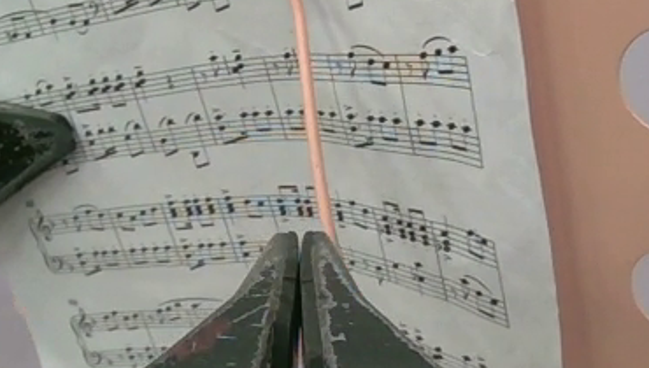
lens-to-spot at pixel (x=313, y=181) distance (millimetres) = 205
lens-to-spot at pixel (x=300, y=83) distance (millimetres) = 190
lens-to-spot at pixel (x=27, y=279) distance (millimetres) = 270
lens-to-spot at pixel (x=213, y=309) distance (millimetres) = 247
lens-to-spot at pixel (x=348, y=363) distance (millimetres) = 85
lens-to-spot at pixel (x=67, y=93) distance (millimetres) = 229
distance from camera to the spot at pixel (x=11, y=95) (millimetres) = 238
